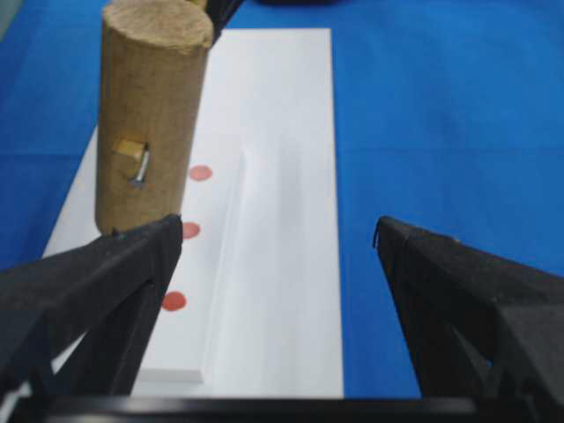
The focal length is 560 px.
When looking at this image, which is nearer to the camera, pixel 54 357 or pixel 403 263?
pixel 54 357

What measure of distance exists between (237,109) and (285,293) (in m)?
0.221

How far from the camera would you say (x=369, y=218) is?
455 mm

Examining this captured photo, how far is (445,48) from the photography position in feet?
2.036

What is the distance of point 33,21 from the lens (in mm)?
694

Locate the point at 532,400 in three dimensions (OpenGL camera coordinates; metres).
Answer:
(0.039, -0.029, -0.084)

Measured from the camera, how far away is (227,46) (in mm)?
632

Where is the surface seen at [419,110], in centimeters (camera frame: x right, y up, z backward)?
(14.4, 9.6, -54.9)

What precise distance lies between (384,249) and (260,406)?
8.6 cm

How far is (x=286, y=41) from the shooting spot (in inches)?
24.95

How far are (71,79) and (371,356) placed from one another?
436mm

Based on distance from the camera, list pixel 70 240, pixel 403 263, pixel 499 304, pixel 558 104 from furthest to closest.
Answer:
pixel 558 104, pixel 70 240, pixel 403 263, pixel 499 304

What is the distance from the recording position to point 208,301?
0.376 meters

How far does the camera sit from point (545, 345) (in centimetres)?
8.7

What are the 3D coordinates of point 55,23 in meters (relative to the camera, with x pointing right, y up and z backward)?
(-0.268, 0.228, -0.688)

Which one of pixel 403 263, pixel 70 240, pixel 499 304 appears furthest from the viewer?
pixel 70 240

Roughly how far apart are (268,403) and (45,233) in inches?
16.52

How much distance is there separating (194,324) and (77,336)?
0.881ft

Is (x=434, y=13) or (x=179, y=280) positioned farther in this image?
(x=434, y=13)

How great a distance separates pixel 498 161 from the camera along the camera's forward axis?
496 mm

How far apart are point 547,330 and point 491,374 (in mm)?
12

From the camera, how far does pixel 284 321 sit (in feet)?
1.264

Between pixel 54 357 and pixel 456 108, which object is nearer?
pixel 54 357
